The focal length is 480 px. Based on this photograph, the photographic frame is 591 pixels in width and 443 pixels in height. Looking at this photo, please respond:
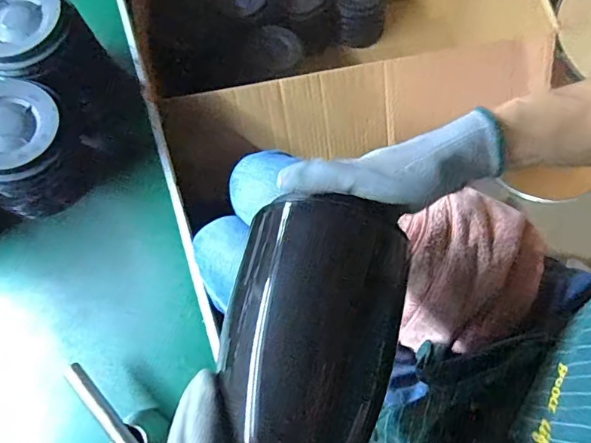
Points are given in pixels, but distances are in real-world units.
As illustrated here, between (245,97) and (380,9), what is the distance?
1.707 ft

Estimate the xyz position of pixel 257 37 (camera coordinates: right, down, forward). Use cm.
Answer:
(-7.7, -37.3, 96.9)

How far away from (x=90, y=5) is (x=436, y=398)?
0.899m

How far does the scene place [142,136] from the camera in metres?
0.669

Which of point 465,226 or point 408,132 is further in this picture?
point 408,132

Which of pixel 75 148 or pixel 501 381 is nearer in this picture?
pixel 501 381

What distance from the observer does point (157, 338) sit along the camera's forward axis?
59.0 cm

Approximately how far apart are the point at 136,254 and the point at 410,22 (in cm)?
89.2

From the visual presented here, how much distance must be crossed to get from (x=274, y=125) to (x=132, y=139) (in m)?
0.214

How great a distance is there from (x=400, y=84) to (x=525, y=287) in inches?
15.79

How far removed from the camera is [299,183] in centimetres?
32.9

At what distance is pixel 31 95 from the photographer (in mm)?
538

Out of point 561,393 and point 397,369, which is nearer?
point 561,393

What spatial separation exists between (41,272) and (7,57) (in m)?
0.257

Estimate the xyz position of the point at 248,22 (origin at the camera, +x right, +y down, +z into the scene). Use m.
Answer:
(-0.094, -0.399, 0.962)

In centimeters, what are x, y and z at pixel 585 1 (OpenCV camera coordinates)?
(61.6, -46.7, 100.2)

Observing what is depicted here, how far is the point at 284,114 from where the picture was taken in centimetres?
74.8

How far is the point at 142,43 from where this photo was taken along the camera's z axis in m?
0.885

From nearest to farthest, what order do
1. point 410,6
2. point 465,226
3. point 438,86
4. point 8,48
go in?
point 465,226 → point 8,48 → point 438,86 → point 410,6

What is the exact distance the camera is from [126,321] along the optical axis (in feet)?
1.952

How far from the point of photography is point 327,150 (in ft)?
2.532

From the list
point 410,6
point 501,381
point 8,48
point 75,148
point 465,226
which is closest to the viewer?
point 501,381

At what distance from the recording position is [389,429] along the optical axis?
448 mm
